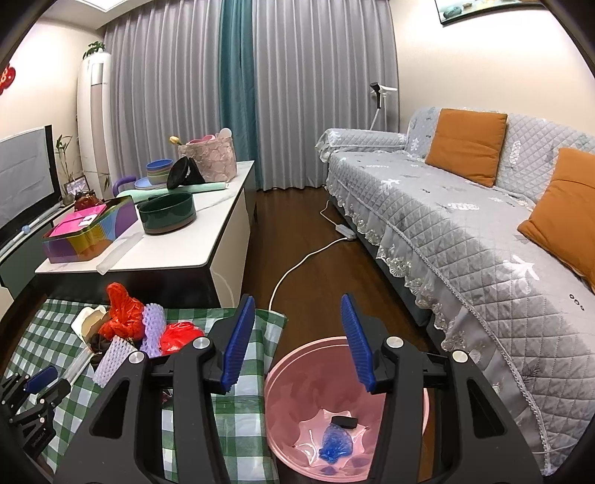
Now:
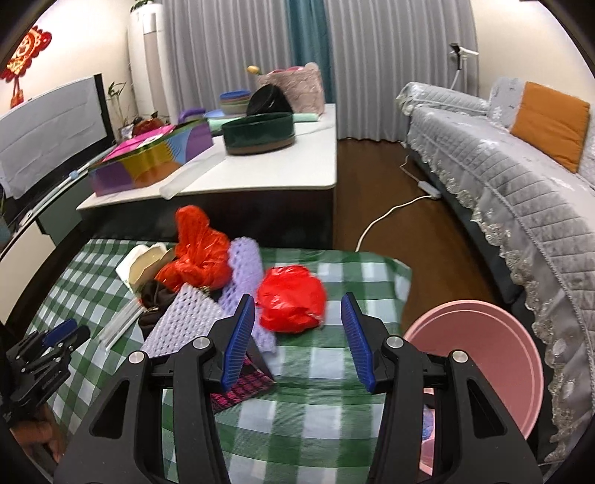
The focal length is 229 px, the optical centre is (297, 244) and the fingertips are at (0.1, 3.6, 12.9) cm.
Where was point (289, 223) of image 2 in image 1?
[189, 288]
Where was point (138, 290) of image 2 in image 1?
[88, 341]
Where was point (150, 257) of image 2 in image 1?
[94, 317]
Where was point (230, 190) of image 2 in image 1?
[143, 269]
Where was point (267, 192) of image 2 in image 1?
[168, 270]
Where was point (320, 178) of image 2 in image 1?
[201, 256]
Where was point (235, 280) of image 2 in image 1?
[146, 333]
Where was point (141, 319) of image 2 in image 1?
[92, 360]
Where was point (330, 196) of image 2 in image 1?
[206, 270]
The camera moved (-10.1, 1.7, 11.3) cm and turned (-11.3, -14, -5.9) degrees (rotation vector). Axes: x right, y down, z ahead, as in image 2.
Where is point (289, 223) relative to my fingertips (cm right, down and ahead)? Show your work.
In image 1: (189, 288)
Lens distortion: too large to triangulate
Depth ≈ 30.0 cm
Right of the camera = (x - centre x) · depth / focal length = (289 - 297) · 30.0 / 229 = -1.0 cm
Down from the camera = (y - centre y) · depth / focal length = (223 - 244) · 30.0 / 229 = -2.8 cm
From the fingertips = (right, down, depth) - fingertips = (-1.0, -2.8, 30.0) - (0.1, 3.6, 12.9) = (-1.1, -6.4, 17.1) cm
Would closing now pinch that exact spot? no
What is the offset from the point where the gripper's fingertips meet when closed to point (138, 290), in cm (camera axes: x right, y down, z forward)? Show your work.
In image 1: (88, 341)
Lens distortion: too large to triangulate
Depth ≈ 24.4 cm
Right of the camera ≈ -21.0 cm
Down from the camera ≈ 6.1 cm
From the fingertips = (right, down, depth) - fingertips = (-21.0, 6.1, 24.4) - (0.1, 3.6, 12.9) = (-21.1, 2.5, 11.5) cm
Would closing now pinch that exact spot? no
